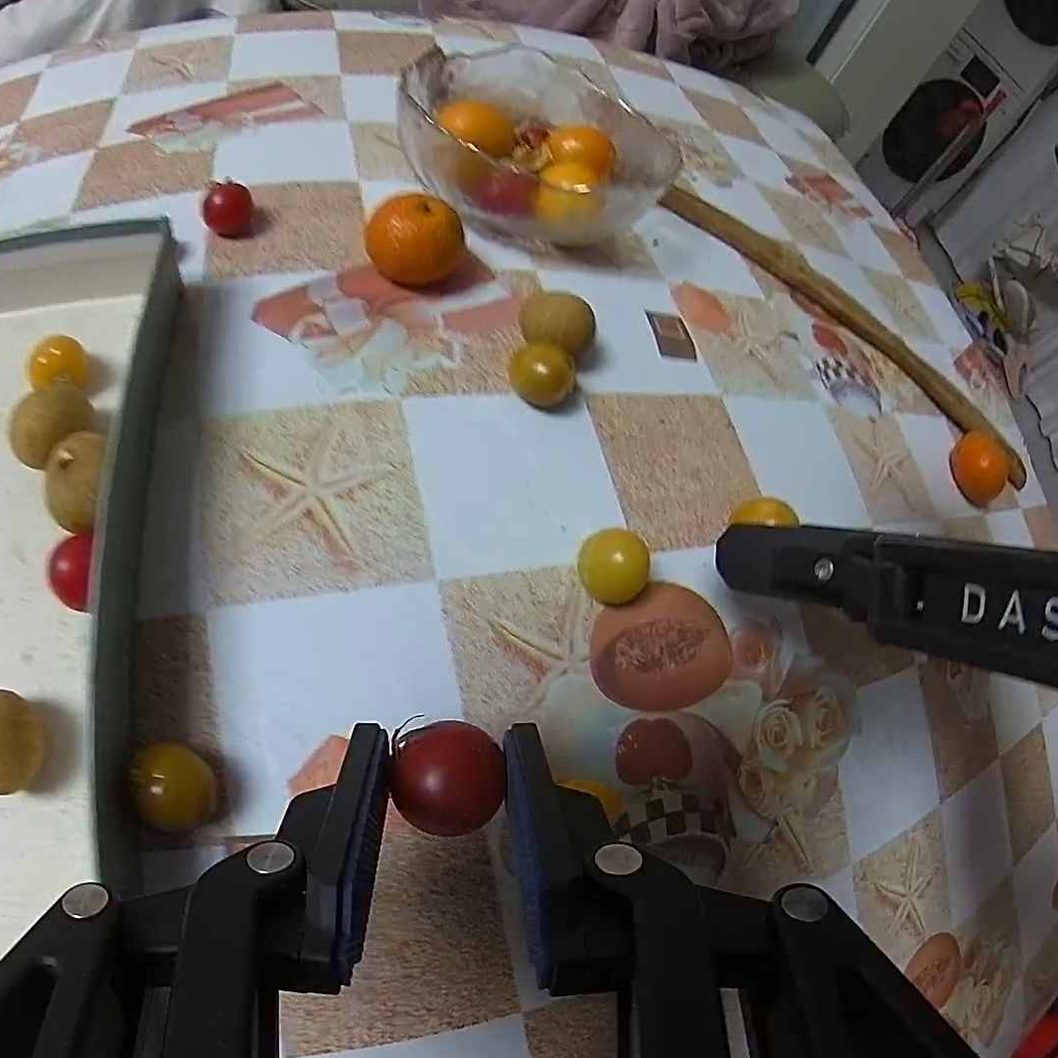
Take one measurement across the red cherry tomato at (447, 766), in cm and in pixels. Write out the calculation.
Actual size: about 2.3 cm
Opposite edges: (446, 837), (449, 719)
Apparent size = sqrt((449 - 446)^2 + (837 - 719)^2) = 118 px
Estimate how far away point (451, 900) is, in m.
0.148
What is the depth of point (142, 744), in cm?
14.6
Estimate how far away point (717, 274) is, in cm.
25.6
